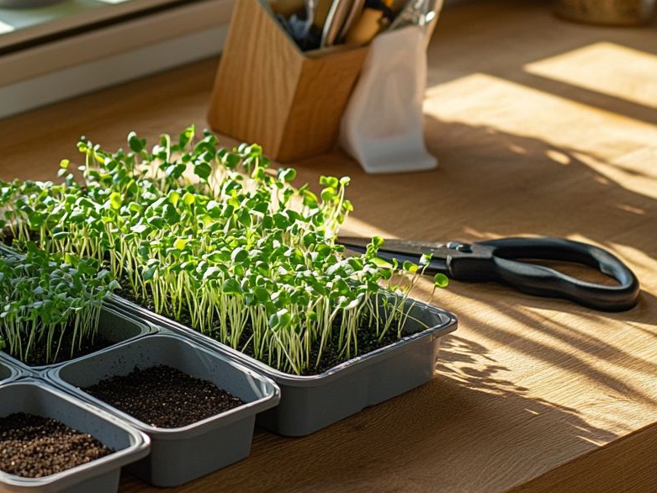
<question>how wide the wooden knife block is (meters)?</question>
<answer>0.13 m</answer>
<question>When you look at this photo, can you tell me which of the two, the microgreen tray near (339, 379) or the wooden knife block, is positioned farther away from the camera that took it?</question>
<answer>The wooden knife block</answer>
